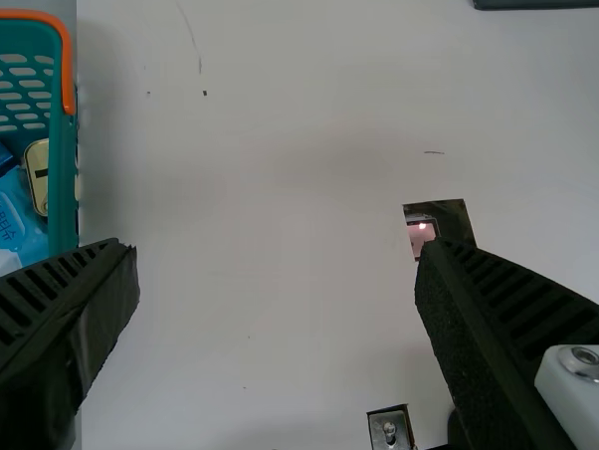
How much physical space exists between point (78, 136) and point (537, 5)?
0.585 m

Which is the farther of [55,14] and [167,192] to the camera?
[55,14]

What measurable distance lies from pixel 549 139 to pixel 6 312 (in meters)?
0.526

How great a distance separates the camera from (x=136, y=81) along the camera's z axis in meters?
0.406

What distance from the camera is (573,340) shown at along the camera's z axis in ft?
0.239

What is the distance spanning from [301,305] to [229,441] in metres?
0.127

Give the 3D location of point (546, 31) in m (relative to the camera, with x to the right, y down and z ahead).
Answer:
(0.327, -0.256, 0.497)

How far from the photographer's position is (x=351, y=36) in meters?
0.456

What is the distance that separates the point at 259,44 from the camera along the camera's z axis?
0.437 meters

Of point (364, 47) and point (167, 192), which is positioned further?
point (364, 47)

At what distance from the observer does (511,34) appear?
48.8cm

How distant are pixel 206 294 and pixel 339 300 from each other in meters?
0.123

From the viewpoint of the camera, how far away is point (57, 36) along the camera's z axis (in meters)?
0.348

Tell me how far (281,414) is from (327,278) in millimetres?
125

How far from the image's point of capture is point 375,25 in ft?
1.526

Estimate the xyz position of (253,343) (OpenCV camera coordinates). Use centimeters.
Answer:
(-4.1, 10.6, 34.8)

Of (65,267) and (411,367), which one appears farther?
(411,367)

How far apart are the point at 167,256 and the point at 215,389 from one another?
0.125 m

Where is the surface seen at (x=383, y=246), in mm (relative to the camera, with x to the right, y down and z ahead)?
(84, 21, 388)

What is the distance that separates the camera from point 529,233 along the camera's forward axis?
41.2 cm

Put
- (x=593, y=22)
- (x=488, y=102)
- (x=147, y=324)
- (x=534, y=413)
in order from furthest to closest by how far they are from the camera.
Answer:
(x=593, y=22), (x=488, y=102), (x=147, y=324), (x=534, y=413)

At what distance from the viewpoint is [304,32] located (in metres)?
0.449

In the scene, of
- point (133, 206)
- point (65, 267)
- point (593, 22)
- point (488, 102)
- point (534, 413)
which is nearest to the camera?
point (534, 413)
